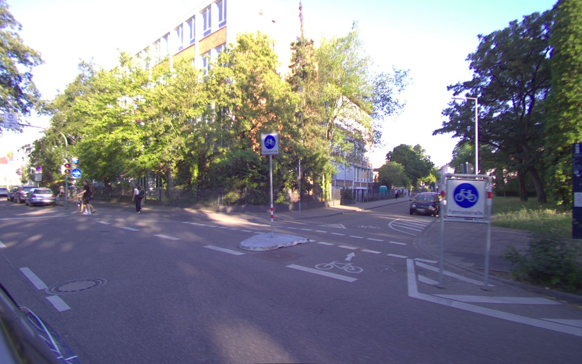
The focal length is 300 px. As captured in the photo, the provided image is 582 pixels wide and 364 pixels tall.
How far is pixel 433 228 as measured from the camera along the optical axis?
12.3m

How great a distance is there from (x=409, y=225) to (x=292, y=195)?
1091 centimetres

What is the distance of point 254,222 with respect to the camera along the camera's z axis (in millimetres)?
14092

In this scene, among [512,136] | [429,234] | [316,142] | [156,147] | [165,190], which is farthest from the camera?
[512,136]

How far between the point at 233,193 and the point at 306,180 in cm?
562

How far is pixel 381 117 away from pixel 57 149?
104 feet

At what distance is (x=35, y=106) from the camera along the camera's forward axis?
2902cm

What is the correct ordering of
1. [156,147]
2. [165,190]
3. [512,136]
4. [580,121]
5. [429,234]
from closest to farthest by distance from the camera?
[429,234] → [580,121] → [156,147] → [165,190] → [512,136]

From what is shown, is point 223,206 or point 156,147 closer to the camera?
point 223,206

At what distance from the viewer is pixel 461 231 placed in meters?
11.3

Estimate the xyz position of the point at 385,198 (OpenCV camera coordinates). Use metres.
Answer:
(14.61, 2.47, 44.79)

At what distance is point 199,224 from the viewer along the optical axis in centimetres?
1288

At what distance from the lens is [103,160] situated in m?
23.7

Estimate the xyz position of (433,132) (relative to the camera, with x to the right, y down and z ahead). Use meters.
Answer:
(15.24, -4.92, 31.45)

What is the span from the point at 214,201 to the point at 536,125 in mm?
29275

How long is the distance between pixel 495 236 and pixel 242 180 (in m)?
12.6

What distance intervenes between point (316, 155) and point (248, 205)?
215 inches

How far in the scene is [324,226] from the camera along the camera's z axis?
1249 cm

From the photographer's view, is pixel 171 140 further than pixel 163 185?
No

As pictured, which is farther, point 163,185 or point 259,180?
point 163,185

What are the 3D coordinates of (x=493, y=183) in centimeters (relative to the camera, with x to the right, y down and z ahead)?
(316, 4, 460)

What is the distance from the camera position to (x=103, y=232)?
10420 mm

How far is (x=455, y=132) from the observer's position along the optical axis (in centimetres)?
2866
